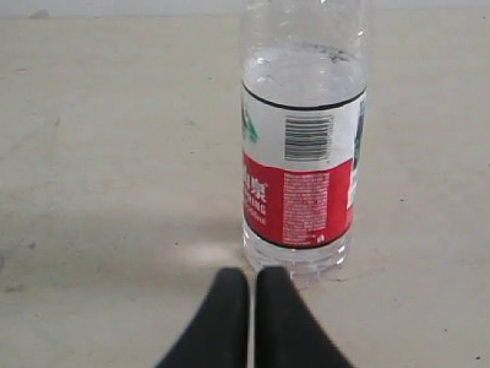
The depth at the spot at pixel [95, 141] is 0.48 m.
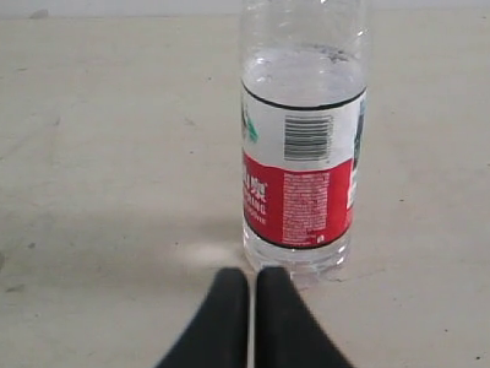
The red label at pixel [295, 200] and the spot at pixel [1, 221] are 0.20 m apart.
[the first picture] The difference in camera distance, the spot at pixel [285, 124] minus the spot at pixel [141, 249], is -0.07 m.
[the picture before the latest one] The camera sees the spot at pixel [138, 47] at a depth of 0.62 m.
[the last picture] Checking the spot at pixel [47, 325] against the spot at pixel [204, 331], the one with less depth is the spot at pixel [204, 331].
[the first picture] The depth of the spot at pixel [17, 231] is 0.40 m.
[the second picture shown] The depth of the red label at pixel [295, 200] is 0.33 m.
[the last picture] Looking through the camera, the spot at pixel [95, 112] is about 0.51 m away.
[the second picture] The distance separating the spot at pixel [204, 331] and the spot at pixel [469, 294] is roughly 0.29 m.
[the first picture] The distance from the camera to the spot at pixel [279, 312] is 0.10 m.
